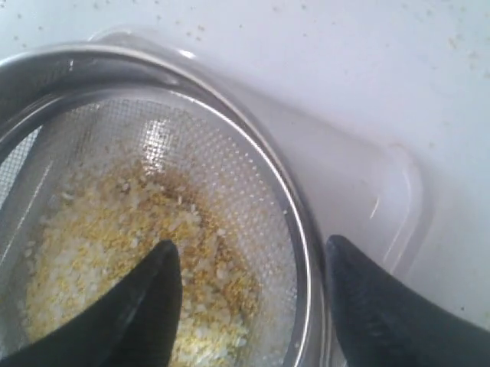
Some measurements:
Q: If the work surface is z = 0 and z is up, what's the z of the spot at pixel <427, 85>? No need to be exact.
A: Approx. 0 centimeters.
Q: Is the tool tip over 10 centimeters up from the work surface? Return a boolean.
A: False.
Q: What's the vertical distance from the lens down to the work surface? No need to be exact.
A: Approx. 18 centimeters.
